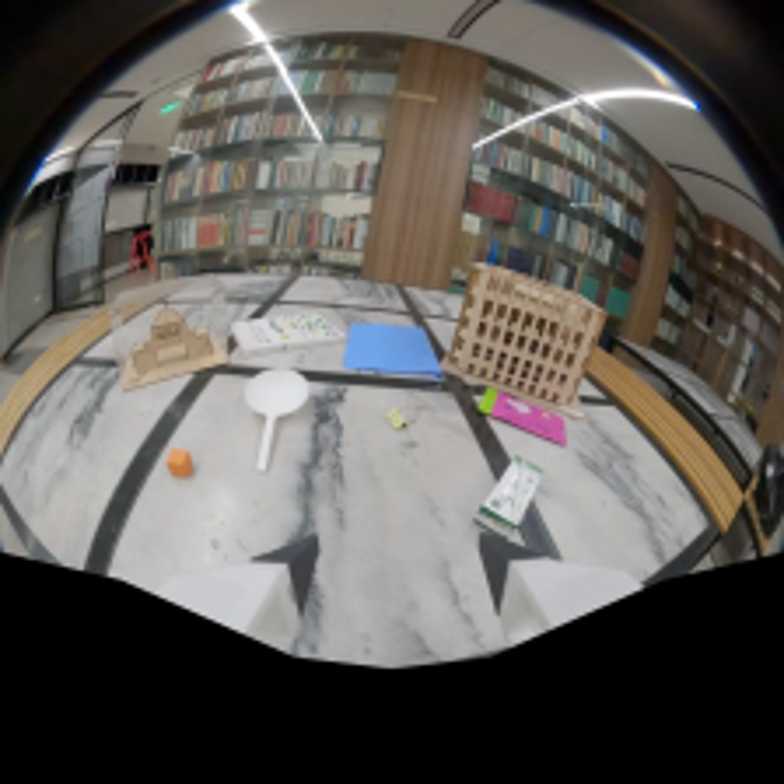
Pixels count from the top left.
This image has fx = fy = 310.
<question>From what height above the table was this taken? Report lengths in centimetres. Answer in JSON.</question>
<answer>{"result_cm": 31.8}</answer>
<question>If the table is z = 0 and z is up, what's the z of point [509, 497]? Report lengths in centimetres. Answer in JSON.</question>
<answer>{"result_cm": 3.8}</answer>
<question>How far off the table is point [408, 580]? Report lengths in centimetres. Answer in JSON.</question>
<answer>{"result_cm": 0.0}</answer>
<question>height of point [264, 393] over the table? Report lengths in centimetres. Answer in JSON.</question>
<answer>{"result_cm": 2.2}</answer>
